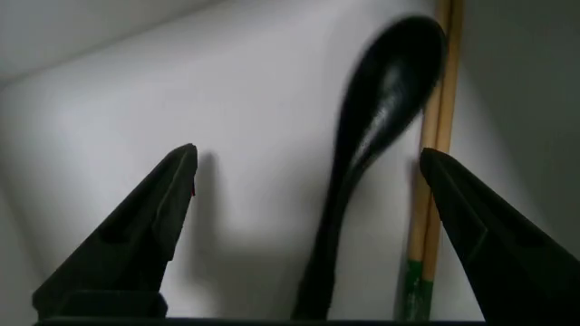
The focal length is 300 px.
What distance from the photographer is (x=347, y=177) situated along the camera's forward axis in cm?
14.6

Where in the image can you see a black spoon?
(376, 127)

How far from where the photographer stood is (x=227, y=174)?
0.502 ft

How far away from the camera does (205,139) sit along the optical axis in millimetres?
155

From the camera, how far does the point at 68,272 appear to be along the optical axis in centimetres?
6.8
